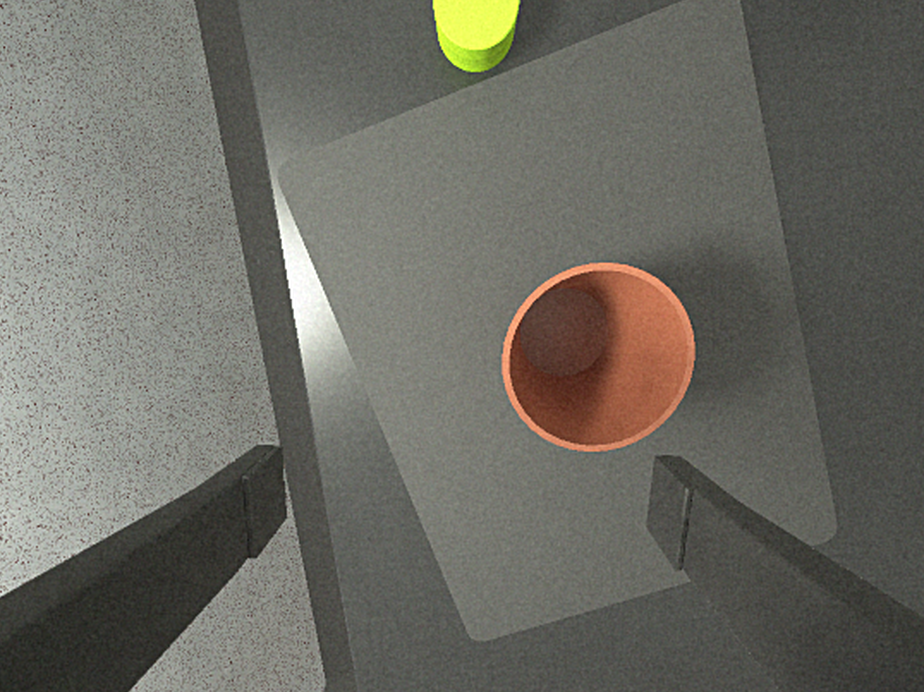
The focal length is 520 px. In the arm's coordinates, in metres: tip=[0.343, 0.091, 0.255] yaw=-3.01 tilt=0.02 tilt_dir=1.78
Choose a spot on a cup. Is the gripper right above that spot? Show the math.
Cup: at (598, 358)
Spot straight below the gripper: (469, 359)
Gap right in the picture ≈ 0.078 m
Gap up in the picture ≈ 0.004 m
Picture right, in the arm's axes = (cos(yaw), sin(yaw)) = (cos(-3.01), sin(-3.01)) = (-0.991, -0.131)
Picture up, in the arm's axes = (-sin(yaw), cos(yaw)) = (0.131, -0.991)
Move = gap right × picture right + gap up × picture up = 0.078 × (-0.991, -0.131) + 0.004 × (0.131, -0.991) = (-0.077, -0.014) m
New position = tip + move = (0.343, 0.091) + (-0.077, -0.014) = (0.266, 0.077) m
Distance to move = √((-0.077)² + (-0.014)²) = 0.078 m
Lined up (within 0.02 m)? 0.078 ≥ 0.02, so no
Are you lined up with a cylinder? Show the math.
Cylinder: at (476, 24)
Spot straight below the gripper: (469, 359)
Gap right in the picture ≈ 0.000 m
Gap up in the picture ≈ 0.167 m
Picture right, in the arm's axes = (cos(yaw), sin(yaw)) = (cos(-3.01), sin(-3.01)) = (-0.991, -0.131)
Picture up, in the arm's axes = (-sin(yaw), cos(yaw)) = (0.131, -0.991)
Move = gap right × picture right + gap up × picture up = 0.000 × (-0.991, -0.131) + 0.167 × (0.131, -0.991) = (0.022, -0.165) m
New position = tip + move = (0.343, 0.091) + (0.022, -0.165) = (0.365, -0.074) m
Distance to move = √(0.022² + (-0.165)²) = 0.166 m
Lined up (within 0.02 m)? 0.166 ≥ 0.02, so no
